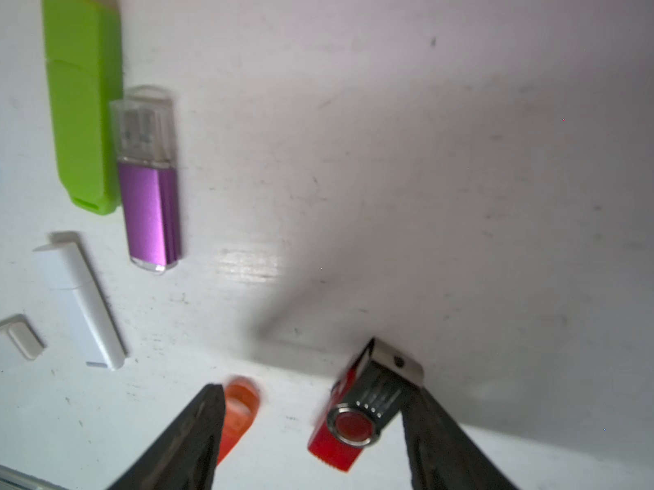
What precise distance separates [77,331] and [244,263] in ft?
0.28

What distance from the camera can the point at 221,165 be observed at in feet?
0.26

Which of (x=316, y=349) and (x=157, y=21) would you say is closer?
(x=157, y=21)

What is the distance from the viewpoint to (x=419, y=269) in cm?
8.1

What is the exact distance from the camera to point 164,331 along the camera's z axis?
109 mm

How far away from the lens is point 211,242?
90 mm

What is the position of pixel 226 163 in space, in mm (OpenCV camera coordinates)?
(-30, -23, 80)

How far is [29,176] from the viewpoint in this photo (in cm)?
9.6

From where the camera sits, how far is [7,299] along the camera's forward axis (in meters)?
0.12

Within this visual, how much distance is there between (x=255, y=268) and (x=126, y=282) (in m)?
0.06

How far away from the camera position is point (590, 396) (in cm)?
8.6

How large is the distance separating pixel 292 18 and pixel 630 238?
0.305ft

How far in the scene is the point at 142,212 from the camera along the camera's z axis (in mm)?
82

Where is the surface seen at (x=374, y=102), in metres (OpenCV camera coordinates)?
(0.011, -0.033, 0.069)

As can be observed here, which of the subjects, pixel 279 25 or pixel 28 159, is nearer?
pixel 279 25

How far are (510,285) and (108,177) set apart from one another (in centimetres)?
12.2

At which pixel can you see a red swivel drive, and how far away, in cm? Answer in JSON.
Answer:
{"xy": [354, 416], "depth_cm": 8.9}
